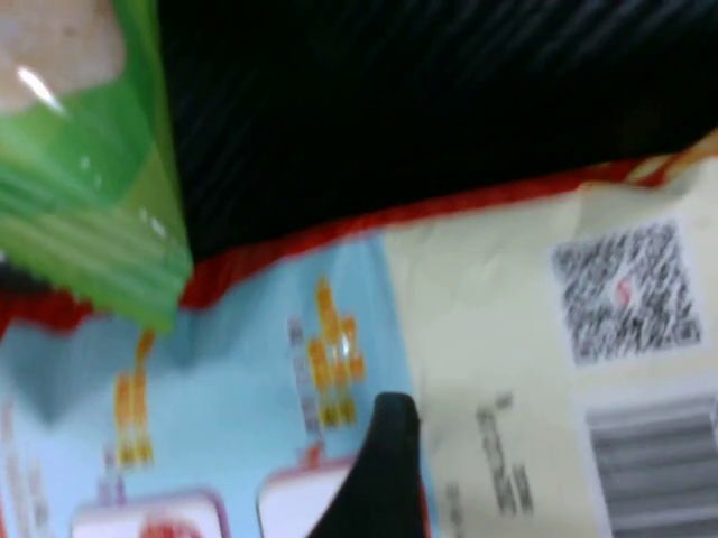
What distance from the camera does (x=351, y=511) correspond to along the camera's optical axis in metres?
0.078

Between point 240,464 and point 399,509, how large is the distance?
0.048 meters

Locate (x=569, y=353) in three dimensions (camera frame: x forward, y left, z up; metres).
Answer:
(0.109, -0.034, -0.011)

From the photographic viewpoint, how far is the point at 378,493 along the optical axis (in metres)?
0.081

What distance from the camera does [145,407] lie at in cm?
12.4

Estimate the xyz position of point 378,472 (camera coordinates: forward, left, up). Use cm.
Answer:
(8.7, -0.3, -2.4)

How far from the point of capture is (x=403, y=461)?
3.52 inches

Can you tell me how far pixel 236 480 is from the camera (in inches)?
4.68

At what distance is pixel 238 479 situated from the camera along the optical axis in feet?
0.390

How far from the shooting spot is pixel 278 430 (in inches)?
4.67

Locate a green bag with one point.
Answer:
[91, 191]

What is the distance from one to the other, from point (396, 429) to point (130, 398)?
0.054 meters

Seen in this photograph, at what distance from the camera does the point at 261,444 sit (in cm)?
11.9

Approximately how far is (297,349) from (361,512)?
0.149 feet
